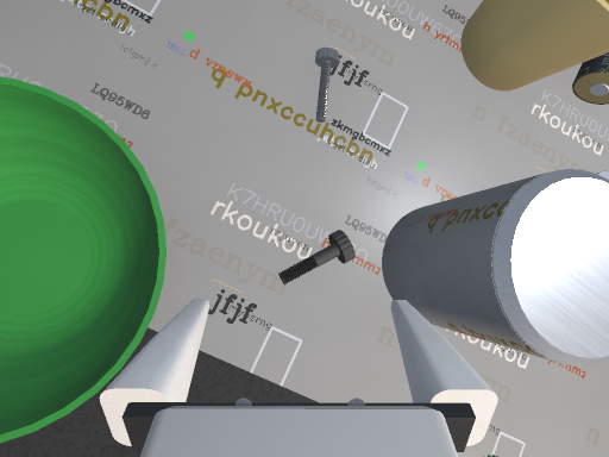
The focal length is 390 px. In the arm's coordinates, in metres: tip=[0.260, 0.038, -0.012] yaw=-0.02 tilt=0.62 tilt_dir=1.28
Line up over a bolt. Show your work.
Bolt: at (336, 249)
Going straight down, the gripper lands at: (283, 295)
Gap right in the image ≈ 0.028 m
Gap up in the image ≈ 0.027 m
Image right, in the arm's axes = (cos(yaw), sin(yaw)) = (cos(-0.02), sin(-0.02)) = (1.000, -0.020)
Image up, in the arm's axes = (-sin(yaw), cos(yaw)) = (0.020, 1.000)
Move = gap right × image right + gap up × image up = 0.028 × (1.000, -0.020) + 0.027 × (0.020, 1.000) = (0.029, 0.026) m
Goal = tip + move = (0.260, 0.038) + (0.029, 0.026) = (0.289, 0.064) m
Length of the move = √(0.029² + 0.026²) = 0.039 m
Lined up before moving (within 0.02 m)? 0.039 ≥ 0.02, so no
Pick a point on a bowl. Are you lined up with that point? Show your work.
Bowl: at (69, 256)
Going straight down, the gripper lands at: (283, 295)
Gap right in the image ≈ -0.114 m
Gap up in the image ≈ 0.022 m
Image right, in the arm's axes = (cos(yaw), sin(yaw)) = (cos(-0.02), sin(-0.02)) = (1.000, -0.020)
Image up, in the arm's axes = (-sin(yaw), cos(yaw)) = (0.020, 1.000)
Move = gap right × image right + gap up × image up = -0.114 × (1.000, -0.020) + 0.022 × (0.020, 1.000) = (-0.114, 0.024) m
Goal = tip + move = (0.260, 0.038) + (-0.114, 0.024) = (0.146, 0.062) m
Length of the move = √((-0.114)² + 0.024²) = 0.116 m
Lined up (within 0.02 m)? 0.116 ≥ 0.02, so no
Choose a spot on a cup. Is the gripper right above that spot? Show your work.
Cup: at (532, 39)
Going straight down, the gripper lands at: (283, 295)
Gap right in the image ≈ 0.126 m
Gap up in the image ≈ 0.140 m
Image right, in the arm's axes = (cos(yaw), sin(yaw)) = (cos(-0.02), sin(-0.02)) = (1.000, -0.020)
Image up, in the arm's axes = (-sin(yaw), cos(yaw)) = (0.020, 1.000)
Move = gap right × image right + gap up × image up = 0.126 × (1.000, -0.020) + 0.140 × (0.020, 1.000) = (0.129, 0.137) m
Goal = tip + move = (0.260, 0.038) + (0.129, 0.137) = (0.389, 0.175) m
Length of the move = √(0.129² + 0.137²) = 0.188 m
Lined up (within 0.02 m)? 0.188 ≥ 0.02, so no
